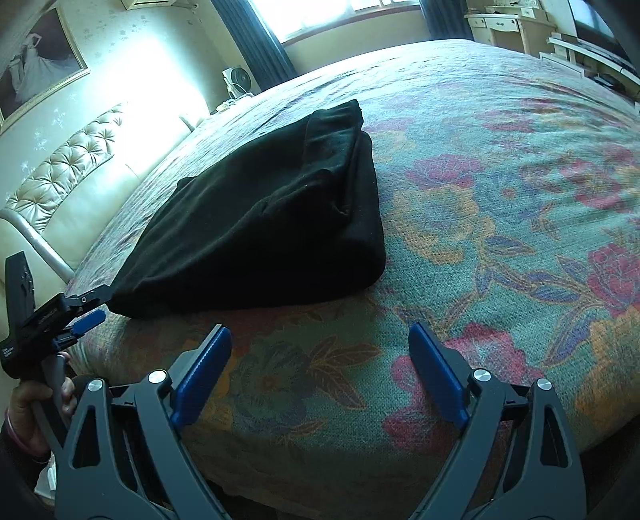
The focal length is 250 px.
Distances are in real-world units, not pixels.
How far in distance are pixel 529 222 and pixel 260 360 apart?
0.661 ft

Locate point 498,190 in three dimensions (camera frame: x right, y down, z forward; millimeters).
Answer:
(138, -54, 149)

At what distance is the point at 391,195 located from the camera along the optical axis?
19.1cm

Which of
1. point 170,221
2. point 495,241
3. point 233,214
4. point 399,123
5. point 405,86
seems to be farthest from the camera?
point 405,86

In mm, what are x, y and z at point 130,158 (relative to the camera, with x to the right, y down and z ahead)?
(-1065, -569, 979)

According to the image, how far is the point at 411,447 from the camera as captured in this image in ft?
0.263

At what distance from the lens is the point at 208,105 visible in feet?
5.964

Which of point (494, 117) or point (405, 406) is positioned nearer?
point (405, 406)

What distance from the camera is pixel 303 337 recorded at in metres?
0.140

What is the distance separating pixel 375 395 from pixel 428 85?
0.503m

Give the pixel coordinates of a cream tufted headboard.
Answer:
(60, 168)

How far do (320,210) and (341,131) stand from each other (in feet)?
0.313

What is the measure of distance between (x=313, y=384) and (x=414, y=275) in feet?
0.276

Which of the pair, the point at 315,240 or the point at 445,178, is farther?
the point at 445,178

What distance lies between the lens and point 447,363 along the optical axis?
7.8 centimetres

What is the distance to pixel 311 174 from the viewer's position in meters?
0.132

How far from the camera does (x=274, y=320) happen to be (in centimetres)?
15.7

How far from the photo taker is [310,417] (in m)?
0.107
